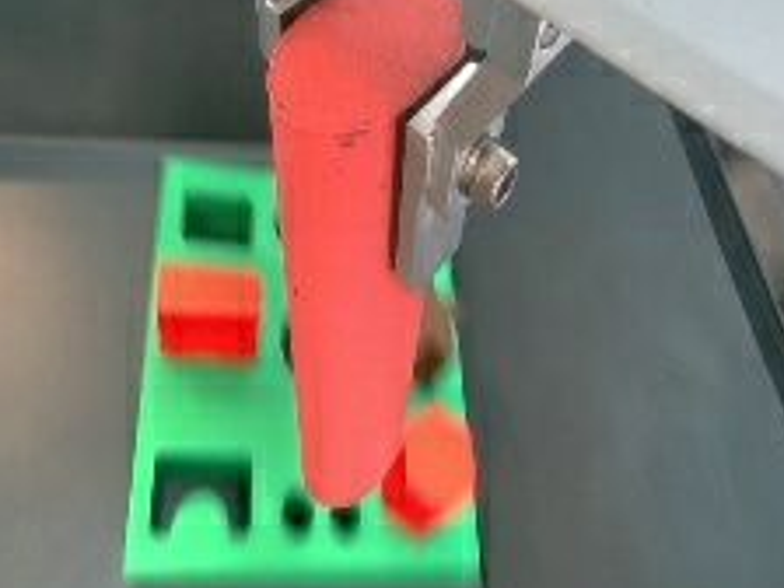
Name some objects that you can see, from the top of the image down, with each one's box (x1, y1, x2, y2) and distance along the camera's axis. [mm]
- green shape sorting board: [122, 161, 480, 588], 386 mm
- red rectangular block: [158, 262, 262, 364], 332 mm
- red hexagonal block: [382, 402, 476, 536], 328 mm

